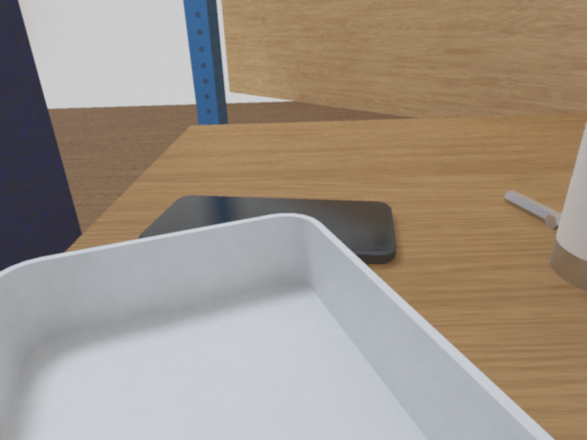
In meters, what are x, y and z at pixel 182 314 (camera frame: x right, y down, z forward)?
(-0.049, 0.042, 0.187)

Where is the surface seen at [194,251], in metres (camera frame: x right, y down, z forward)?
(-0.043, 0.014, 0.184)

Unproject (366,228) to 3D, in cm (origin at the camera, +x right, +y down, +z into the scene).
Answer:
(4.3, 0.5, 24.8)

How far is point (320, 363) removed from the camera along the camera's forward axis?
0.158 metres

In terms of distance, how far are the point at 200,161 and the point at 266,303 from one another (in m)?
0.249

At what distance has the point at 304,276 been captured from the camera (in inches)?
7.98

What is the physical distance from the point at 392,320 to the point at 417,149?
323 millimetres

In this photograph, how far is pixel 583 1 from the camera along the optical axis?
253.2cm

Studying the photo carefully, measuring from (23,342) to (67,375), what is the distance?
2.4cm

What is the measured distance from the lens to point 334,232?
245mm

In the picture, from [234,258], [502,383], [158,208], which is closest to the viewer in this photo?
[502,383]

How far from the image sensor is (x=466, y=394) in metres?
0.106

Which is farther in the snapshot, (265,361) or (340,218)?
(340,218)

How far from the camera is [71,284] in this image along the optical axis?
6.67 inches

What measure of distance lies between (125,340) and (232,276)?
0.171 ft

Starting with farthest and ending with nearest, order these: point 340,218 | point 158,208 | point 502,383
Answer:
point 158,208 → point 340,218 → point 502,383

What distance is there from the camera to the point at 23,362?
0.533ft

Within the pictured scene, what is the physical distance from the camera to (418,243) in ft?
0.807

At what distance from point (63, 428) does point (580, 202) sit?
0.747ft

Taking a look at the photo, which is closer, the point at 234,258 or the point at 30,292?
the point at 30,292

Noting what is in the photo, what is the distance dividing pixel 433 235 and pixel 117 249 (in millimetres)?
178

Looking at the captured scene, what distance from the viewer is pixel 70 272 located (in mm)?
167
